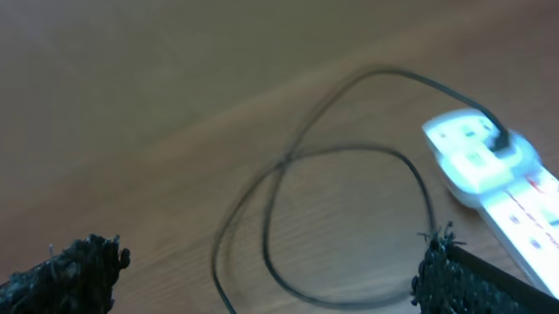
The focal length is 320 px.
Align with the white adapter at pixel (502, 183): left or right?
right
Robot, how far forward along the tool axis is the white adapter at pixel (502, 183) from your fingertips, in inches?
5.6 inches
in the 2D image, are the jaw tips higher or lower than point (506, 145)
lower
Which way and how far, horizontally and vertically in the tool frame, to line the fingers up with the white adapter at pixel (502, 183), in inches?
right by 7.2 inches and down by 2.6 inches
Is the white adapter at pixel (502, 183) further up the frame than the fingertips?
yes
